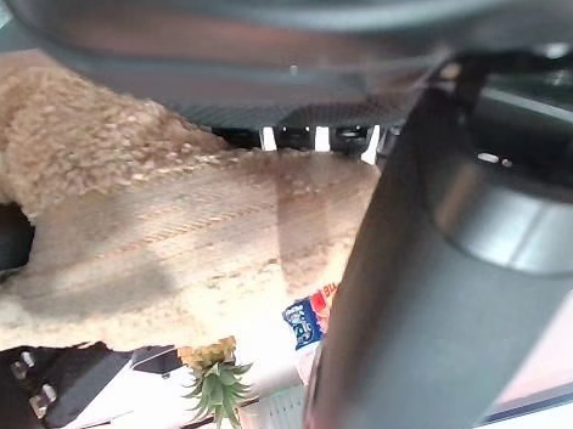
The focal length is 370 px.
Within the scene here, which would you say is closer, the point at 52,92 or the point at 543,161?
the point at 543,161

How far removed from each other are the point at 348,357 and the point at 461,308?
3.7 centimetres

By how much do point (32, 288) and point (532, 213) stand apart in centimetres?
13.2

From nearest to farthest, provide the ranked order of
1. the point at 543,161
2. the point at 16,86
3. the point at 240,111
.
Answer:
the point at 543,161 < the point at 240,111 < the point at 16,86

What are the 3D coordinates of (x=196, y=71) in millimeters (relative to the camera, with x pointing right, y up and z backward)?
(-15, 24, -62)

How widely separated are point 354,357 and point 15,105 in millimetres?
121

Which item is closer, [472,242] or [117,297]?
[472,242]

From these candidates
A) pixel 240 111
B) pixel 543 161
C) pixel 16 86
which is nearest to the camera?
pixel 543 161

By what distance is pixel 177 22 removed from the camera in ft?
0.177

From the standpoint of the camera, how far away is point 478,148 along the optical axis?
53 millimetres

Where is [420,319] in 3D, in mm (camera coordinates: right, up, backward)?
(26, -20, -68)

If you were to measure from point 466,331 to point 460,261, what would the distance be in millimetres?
19

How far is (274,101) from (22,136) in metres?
0.087

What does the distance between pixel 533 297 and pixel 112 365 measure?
0.175 meters

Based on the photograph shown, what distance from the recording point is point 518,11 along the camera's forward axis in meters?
0.048

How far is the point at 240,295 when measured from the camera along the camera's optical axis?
0.325 feet

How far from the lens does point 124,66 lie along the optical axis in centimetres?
6.2

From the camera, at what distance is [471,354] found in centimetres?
7.2

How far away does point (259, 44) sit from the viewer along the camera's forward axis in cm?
5.7

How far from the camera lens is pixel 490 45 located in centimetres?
5.2

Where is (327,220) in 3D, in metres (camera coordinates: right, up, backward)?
(0.011, -0.002, -0.097)

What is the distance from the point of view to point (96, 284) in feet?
0.353

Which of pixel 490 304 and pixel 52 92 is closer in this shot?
pixel 490 304
